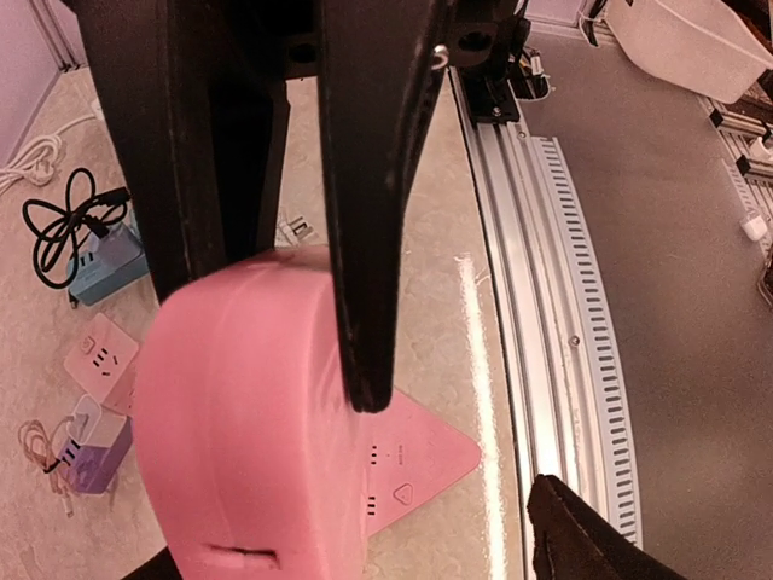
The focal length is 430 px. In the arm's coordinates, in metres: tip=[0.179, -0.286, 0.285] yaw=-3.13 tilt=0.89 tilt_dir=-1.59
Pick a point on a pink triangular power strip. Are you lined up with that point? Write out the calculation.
Pink triangular power strip: pixel (419, 456)
Where the gripper would land if it went straight down: (380, 484)
Gap right in the picture ≈ 0.031 m
Gap up in the picture ≈ 0.022 m
Picture right, in the arm's axes = (cos(yaw), sin(yaw)) = (cos(-3.13), sin(-3.13)) = (-1.000, -0.012)
Picture up, in the arm's axes = (-sin(yaw), cos(yaw)) = (0.012, -1.000)
Move = gap right · picture right + gap up · picture up = 0.031 · (-1.000, -0.012) + 0.022 · (0.012, -1.000) = (-0.031, -0.022) m
Goal = tip + move = (0.179, -0.286) + (-0.031, -0.022) = (0.148, -0.308) m
Length of the move = √((-0.031)² + (-0.022)²) = 0.038 m
Lined up (within 0.02 m)? 0.038 ≥ 0.02, so no
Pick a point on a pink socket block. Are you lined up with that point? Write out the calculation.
Pink socket block: pixel (100, 359)
Where the gripper would land if it went straight down: (380, 484)
Gap right in the picture ≈ -0.224 m
Gap up in the picture ≈ 0.080 m
Picture right, in the arm's axes = (cos(yaw), sin(yaw)) = (cos(-3.13), sin(-3.13)) = (-1.000, -0.012)
Picture up, in the arm's axes = (-sin(yaw), cos(yaw)) = (0.012, -1.000)
Move = gap right · picture right + gap up · picture up = -0.224 · (-1.000, -0.012) + 0.080 · (0.012, -1.000) = (0.225, -0.077) m
Goal = tip + move = (0.179, -0.286) + (0.225, -0.077) = (0.404, -0.363) m
Length of the move = √(0.225² + (-0.077)²) = 0.238 m
Lined up (within 0.02 m)? 0.238 ≥ 0.02, so no
